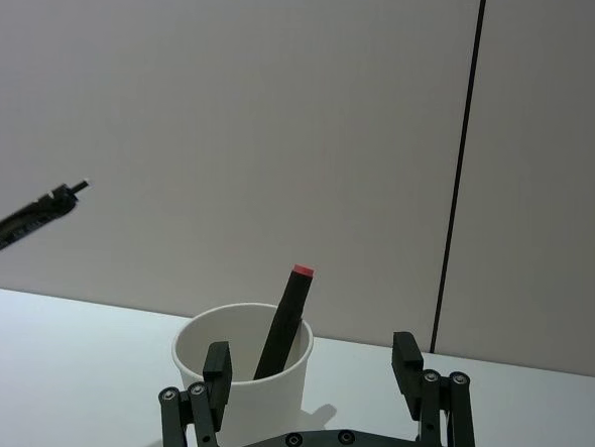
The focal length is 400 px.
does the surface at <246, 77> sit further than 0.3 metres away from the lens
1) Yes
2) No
1

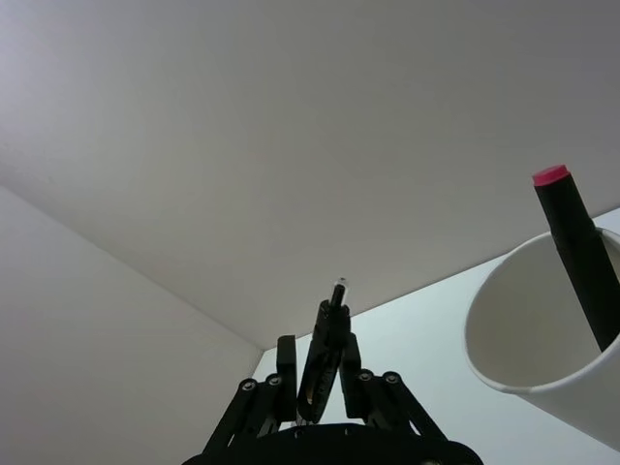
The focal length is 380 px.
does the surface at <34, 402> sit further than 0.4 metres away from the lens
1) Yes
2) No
1

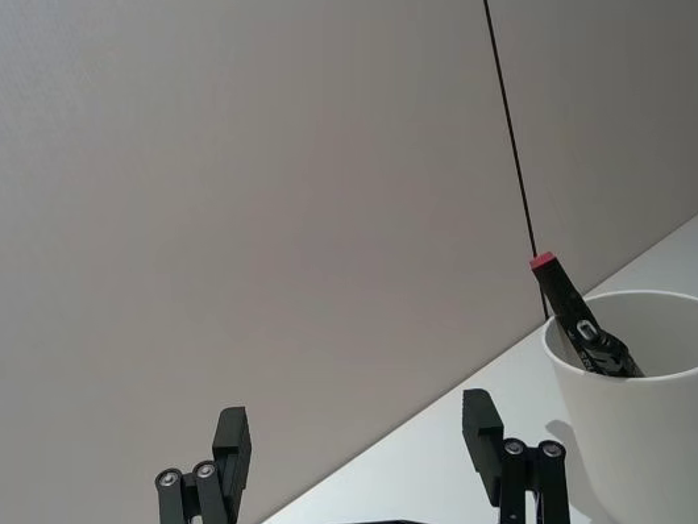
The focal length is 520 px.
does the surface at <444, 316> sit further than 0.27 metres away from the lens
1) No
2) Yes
2

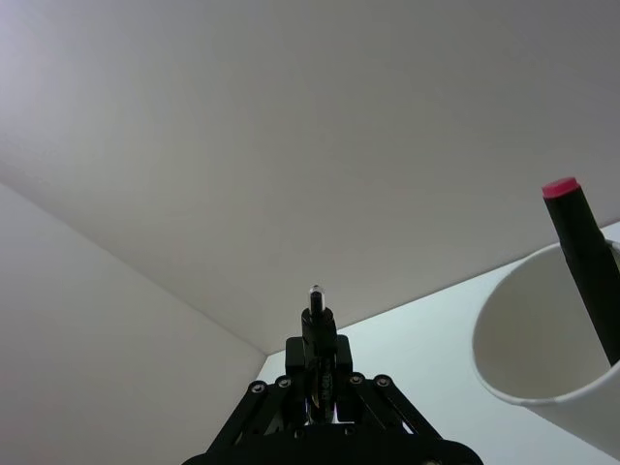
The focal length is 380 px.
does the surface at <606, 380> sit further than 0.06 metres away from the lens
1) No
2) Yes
2

